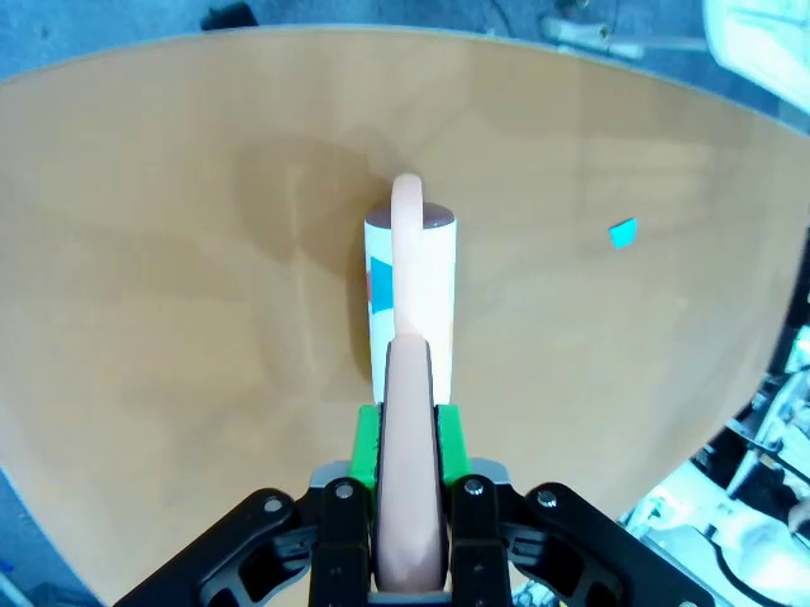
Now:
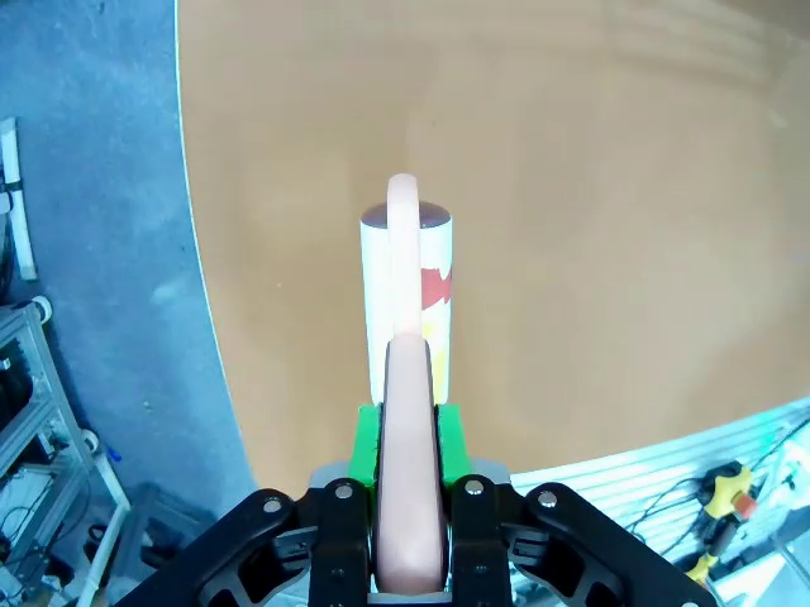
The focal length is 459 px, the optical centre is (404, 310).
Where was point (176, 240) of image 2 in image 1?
hidden
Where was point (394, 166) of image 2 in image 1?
hidden
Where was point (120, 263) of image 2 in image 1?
out of view
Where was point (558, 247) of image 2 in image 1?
hidden
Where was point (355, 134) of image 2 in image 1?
hidden
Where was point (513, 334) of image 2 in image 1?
hidden
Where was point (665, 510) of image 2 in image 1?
hidden
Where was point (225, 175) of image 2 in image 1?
[115, 567]
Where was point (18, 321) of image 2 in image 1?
out of view
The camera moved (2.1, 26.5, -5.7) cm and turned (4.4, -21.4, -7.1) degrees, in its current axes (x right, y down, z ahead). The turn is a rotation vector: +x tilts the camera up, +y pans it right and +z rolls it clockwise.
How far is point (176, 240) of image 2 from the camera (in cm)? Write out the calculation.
Match in image 1: hidden, so can't triangulate
Depth by eye ≈ 109.3 cm
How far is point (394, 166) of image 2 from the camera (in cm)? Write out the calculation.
Match in image 1: hidden, so can't triangulate
Depth by eye ≈ 32.9 cm
